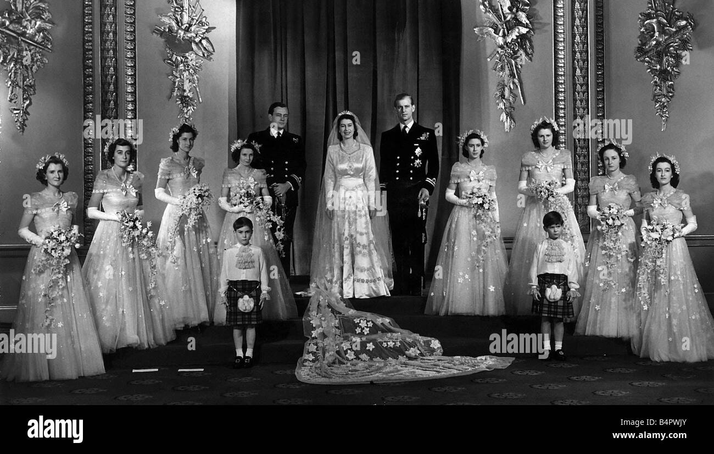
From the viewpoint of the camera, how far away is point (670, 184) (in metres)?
5.63

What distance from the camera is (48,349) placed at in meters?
4.91

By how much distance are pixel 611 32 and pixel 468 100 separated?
56.7 inches

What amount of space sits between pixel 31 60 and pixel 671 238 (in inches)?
204

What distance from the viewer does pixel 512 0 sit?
7375 mm

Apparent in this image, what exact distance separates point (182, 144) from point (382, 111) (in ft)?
7.18

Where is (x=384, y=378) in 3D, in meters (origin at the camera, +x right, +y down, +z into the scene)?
(0.17, 0.94, 4.84)

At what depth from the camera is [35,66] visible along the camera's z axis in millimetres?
6457

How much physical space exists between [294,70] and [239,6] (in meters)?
0.80

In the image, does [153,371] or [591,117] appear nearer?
[153,371]

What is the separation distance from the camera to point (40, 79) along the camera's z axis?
257 inches

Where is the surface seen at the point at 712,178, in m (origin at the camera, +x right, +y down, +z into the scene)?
(2.88, -0.39, 6.30)

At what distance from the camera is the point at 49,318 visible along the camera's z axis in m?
4.98

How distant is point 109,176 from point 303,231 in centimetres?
238

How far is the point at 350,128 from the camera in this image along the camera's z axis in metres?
6.04

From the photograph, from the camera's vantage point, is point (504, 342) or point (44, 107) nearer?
point (504, 342)

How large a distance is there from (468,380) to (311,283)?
1.57 metres

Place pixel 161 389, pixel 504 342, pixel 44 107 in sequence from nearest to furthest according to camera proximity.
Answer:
pixel 161 389 → pixel 504 342 → pixel 44 107

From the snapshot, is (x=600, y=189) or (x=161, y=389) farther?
(x=600, y=189)

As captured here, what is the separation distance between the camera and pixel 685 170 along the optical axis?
252 inches

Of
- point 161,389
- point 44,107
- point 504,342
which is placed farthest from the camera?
point 44,107

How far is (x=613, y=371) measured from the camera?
5000 millimetres

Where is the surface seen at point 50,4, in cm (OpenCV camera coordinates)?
(-262, -191, 666)
